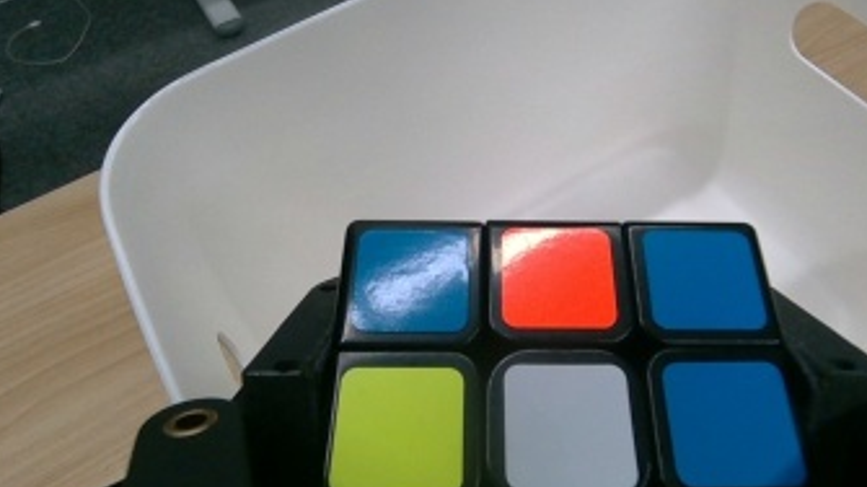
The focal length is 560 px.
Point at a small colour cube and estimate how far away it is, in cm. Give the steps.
Location: (412, 291)
Edge pixels: (348, 283), (477, 283)
Size in pixels = 477 - 348 = 129 px
Real size ≈ 1.9 cm
Distance from the camera = focal length × real size / size in pixels = 560 × 1.9 / 129 = 8.2 cm
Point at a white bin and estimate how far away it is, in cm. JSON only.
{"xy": [573, 91], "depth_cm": 25.7}
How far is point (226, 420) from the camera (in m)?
0.07
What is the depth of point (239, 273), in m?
0.19
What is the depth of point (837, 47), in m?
0.37
